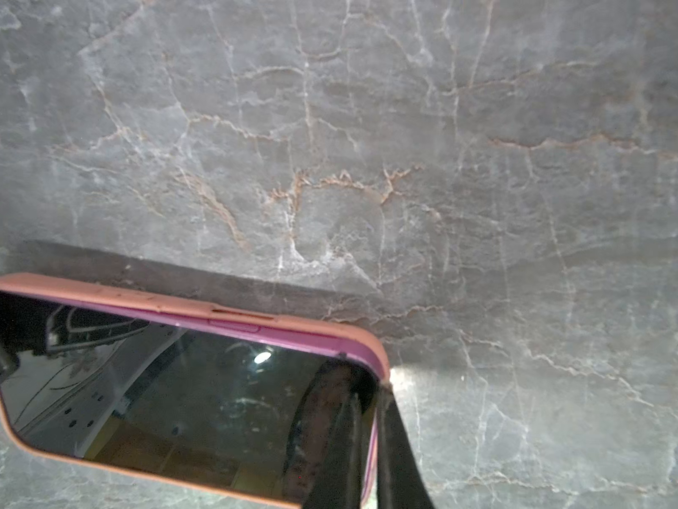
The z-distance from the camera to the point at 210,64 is 9.2 cm.
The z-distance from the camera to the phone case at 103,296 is 11.1 cm.
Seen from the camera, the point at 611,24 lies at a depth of 6.9 cm.
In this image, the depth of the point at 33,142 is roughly 11.0 cm.
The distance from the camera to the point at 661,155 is 7.4 cm.
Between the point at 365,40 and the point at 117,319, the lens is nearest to the point at 365,40.
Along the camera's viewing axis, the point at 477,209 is 8.8 cm out.
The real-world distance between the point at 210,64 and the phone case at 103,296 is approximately 8.3 cm.
